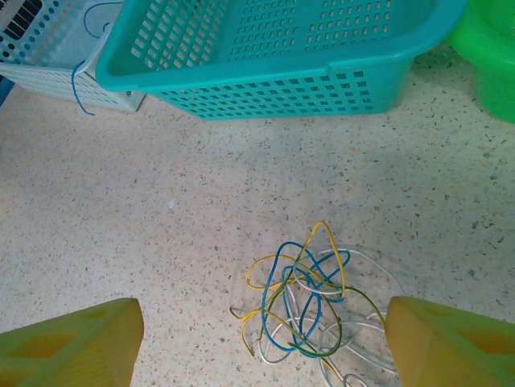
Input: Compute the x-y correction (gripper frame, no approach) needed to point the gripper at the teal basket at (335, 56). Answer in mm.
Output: Go 38 millimeters to the right and 66 millimeters up.
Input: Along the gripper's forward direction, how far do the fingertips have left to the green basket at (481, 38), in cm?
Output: Looks like 9.8 centimeters.
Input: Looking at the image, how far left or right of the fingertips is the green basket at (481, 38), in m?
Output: Probably 0.104 meters to the right.
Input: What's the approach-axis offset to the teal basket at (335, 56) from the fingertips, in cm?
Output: Looks like 11.3 centimeters.
